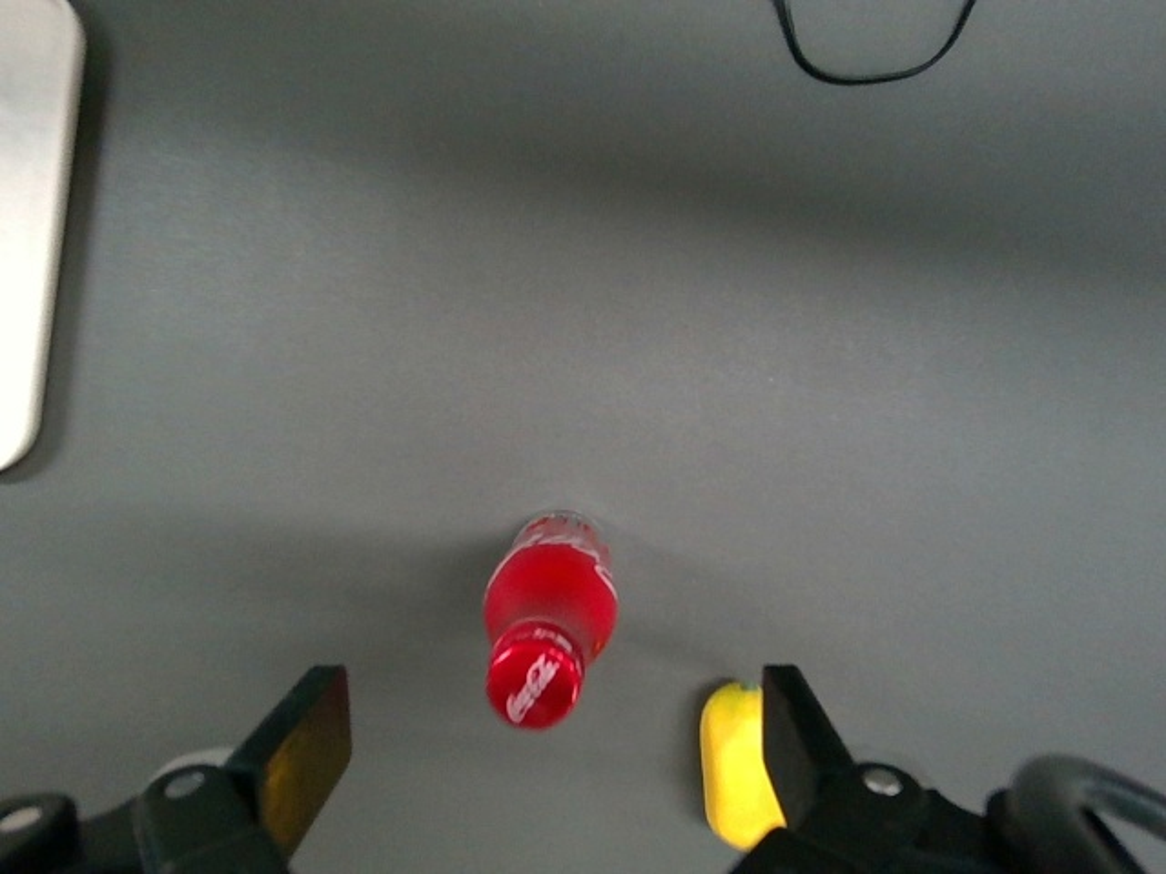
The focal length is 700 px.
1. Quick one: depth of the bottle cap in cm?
20.0 cm.
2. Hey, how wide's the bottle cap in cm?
2.6 cm.
